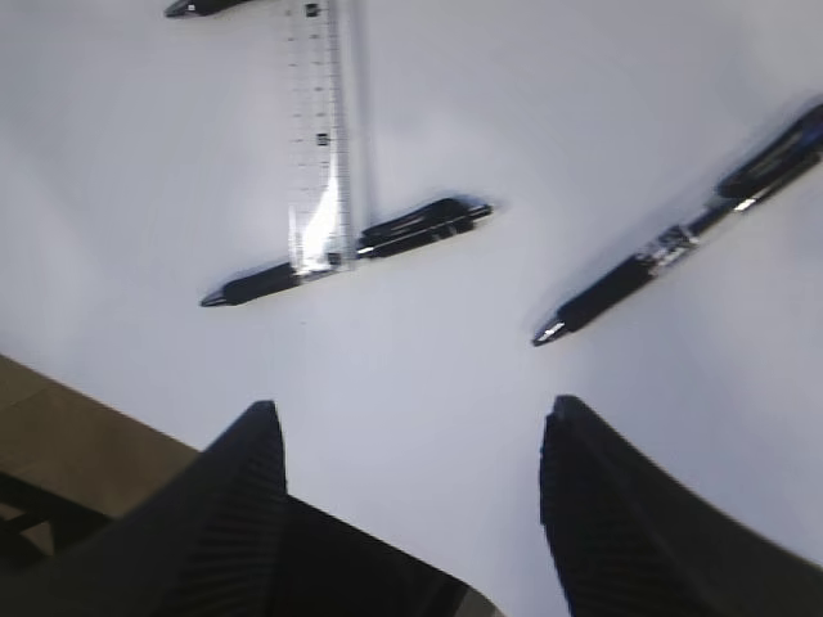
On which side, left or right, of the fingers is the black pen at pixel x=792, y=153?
The black pen at pixel x=792, y=153? right.

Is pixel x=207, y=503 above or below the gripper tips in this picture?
In the picture, pixel x=207, y=503 is below the gripper tips.

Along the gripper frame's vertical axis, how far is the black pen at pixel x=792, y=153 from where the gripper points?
It's 24 millimeters up in the gripper's frame.

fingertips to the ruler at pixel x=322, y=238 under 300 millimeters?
Yes.

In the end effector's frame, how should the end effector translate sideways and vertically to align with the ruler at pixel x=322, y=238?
You'd move 34 millimeters left and 22 millimeters down.

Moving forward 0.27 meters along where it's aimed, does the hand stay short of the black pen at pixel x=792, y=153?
No.

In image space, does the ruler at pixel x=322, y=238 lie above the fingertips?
Yes.

